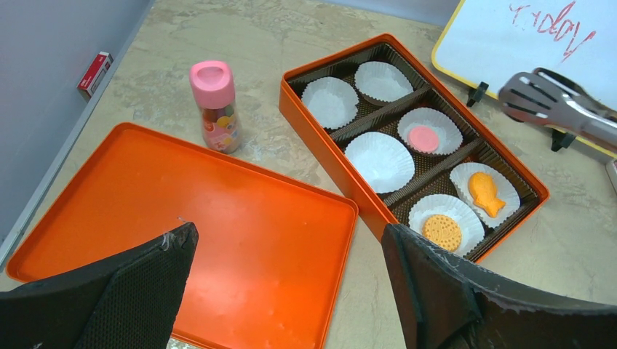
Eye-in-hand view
For the orange lid to end up horizontally centred in the image, which way sideways does it need to move?
Right

Direction in the image for moving the round orange cookie at pixel (440, 229) to the pink cookie at pixel (423, 138)? Answer up or down.
Up

Is the pink cookie at pixel (423, 138) narrow enough relative to a 80 millimeters gripper opening?
Yep

If the pink-capped bottle were picked up and set down at the orange box at pixel (384, 209), which way would it have moved across the image: left or right?
Right

To get to the orange lid, must the round orange cookie at pixel (440, 229) move right or left in the picture?
Left

Check this for me: is the pink-capped bottle wider than 60 millimeters?
Nope

